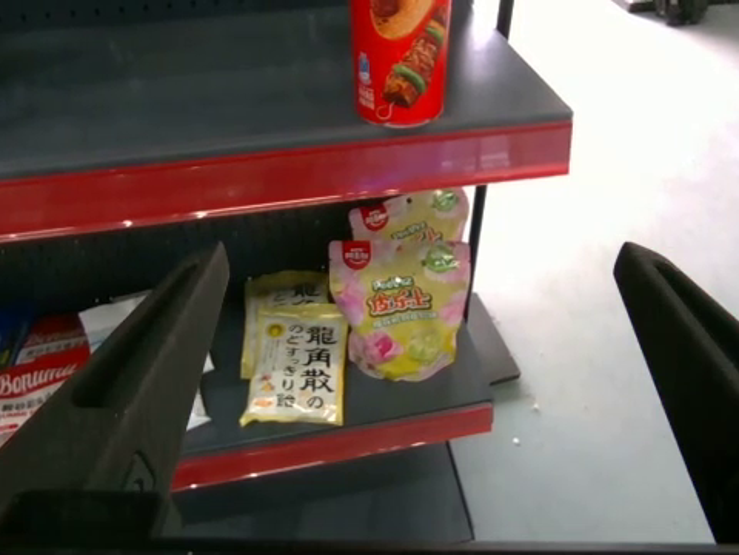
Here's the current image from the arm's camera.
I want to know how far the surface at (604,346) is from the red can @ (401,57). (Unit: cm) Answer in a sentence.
In the real scene, the surface at (604,346) and the red can @ (401,57) are separated by 127.7 centimeters, point to point.
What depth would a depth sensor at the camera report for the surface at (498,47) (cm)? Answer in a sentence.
From where the picture was taken, the surface at (498,47) is about 45.8 centimeters away.
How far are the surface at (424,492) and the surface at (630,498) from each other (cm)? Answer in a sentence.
From the surface at (424,492) to the surface at (630,498) it is 47.1 centimeters.
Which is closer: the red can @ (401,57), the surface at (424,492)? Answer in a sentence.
Between the surface at (424,492) and the red can @ (401,57), the nearer to the camera turns out to be the red can @ (401,57).
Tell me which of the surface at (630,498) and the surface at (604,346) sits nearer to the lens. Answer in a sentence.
Between the surface at (604,346) and the surface at (630,498), the nearer to the camera turns out to be the surface at (630,498).
